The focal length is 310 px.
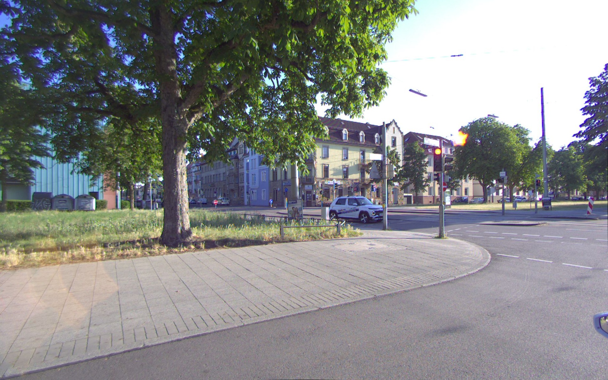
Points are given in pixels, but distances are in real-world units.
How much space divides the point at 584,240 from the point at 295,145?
9.87 metres

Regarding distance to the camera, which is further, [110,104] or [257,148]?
[257,148]

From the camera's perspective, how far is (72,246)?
22.6 feet

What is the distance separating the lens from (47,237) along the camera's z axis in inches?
332

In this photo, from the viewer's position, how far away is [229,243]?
8.00 meters

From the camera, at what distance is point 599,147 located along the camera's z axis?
30.1m

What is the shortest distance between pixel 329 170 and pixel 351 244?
49463mm

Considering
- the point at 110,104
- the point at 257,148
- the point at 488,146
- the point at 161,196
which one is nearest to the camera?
the point at 161,196

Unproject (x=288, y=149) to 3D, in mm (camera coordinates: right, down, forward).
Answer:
(-669, -1597, 12020)

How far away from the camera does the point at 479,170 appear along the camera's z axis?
186ft

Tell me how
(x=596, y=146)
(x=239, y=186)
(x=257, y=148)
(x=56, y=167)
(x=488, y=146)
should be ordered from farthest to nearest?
(x=239, y=186)
(x=488, y=146)
(x=56, y=167)
(x=596, y=146)
(x=257, y=148)

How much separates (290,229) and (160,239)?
12.4 ft

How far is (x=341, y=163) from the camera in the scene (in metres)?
59.1

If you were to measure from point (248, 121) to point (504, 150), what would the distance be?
56.8 meters

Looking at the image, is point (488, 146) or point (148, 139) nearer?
point (148, 139)

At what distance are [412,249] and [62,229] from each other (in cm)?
1072

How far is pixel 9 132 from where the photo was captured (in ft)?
33.2

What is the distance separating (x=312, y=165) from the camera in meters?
55.9

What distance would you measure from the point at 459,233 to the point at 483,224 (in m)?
3.54

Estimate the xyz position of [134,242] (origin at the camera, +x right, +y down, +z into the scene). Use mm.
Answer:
(-4037, 1136, 7317)

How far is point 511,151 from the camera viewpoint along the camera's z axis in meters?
58.3

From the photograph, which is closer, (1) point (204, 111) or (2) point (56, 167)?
(1) point (204, 111)

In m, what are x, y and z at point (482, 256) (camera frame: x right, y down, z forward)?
(4.16, 1.46, 7.35)
